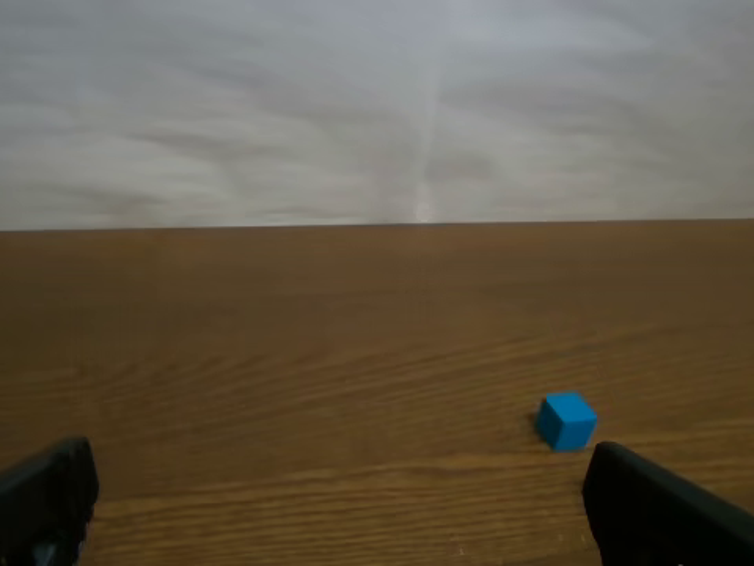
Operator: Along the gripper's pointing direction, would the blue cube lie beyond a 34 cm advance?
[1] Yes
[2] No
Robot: [2] No
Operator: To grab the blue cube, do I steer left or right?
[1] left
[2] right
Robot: [2] right
